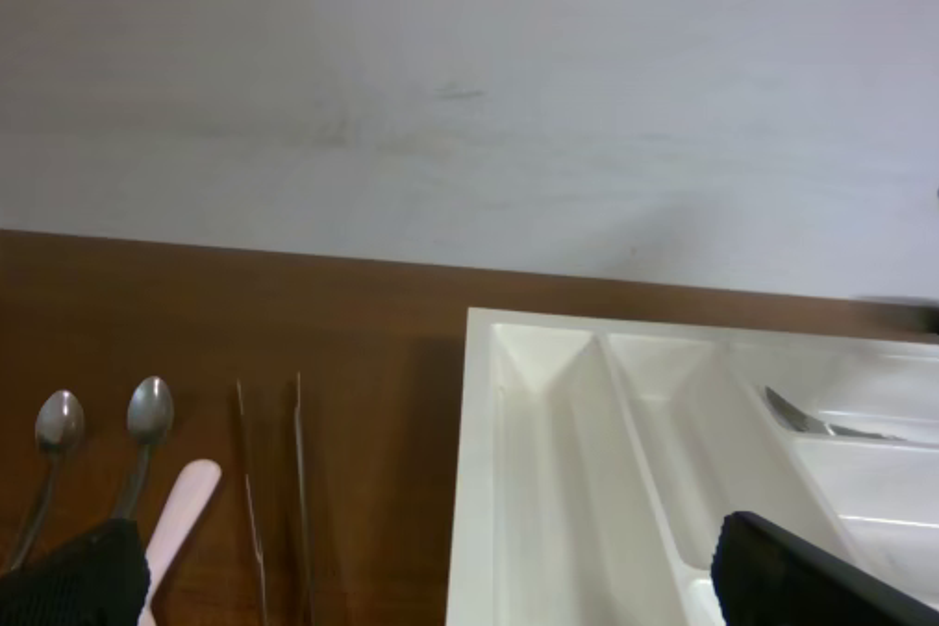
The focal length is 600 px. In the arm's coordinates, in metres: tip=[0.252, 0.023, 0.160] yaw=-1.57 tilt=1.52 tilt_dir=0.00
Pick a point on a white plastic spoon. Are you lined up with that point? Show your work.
White plastic spoon: pixel (197, 482)
Going straight down, the gripper lands: below the picture
Gap right in the picture ≈ -0.123 m
Gap up in the picture ≈ 0.184 m
Picture right, in the arm's axes = (cos(yaw), sin(yaw)) = (cos(-1.57), sin(-1.57)) = (0.001, -1.000)
Picture up, in the arm's axes = (-sin(yaw), cos(yaw)) = (1.000, 0.001)
Move = gap right × picture right + gap up × picture up = -0.123 × (0.001, -1.000) + 0.184 × (1.000, 0.001) = (0.184, 0.123) m
New position = tip + move = (0.252, 0.023) + (0.184, 0.123) = (0.436, 0.146) m
Distance to move = √(0.184² + 0.123²) = 0.221 m
Lined up (within 0.02 m)? 0.221 ≥ 0.02, so no
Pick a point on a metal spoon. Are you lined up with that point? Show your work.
Metal spoon: pixel (150, 404)
Going straight down, the gripper lands: below the picture
Gap right in the picture ≈ -0.168 m
Gap up in the picture ≈ 0.237 m
Picture right, in the arm's axes = (cos(yaw), sin(yaw)) = (cos(-1.57), sin(-1.57)) = (0.001, -1.000)
Picture up, in the arm's axes = (-sin(yaw), cos(yaw)) = (1.000, 0.001)
Move = gap right × picture right + gap up × picture up = -0.168 × (0.001, -1.000) + 0.237 × (1.000, 0.001) = (0.237, 0.168) m
New position = tip + move = (0.252, 0.023) + (0.237, 0.168) = (0.489, 0.191) m
Distance to move = √(0.237² + 0.168²) = 0.291 m
Lined up (within 0.02 m)? 0.291 ≥ 0.02, so no
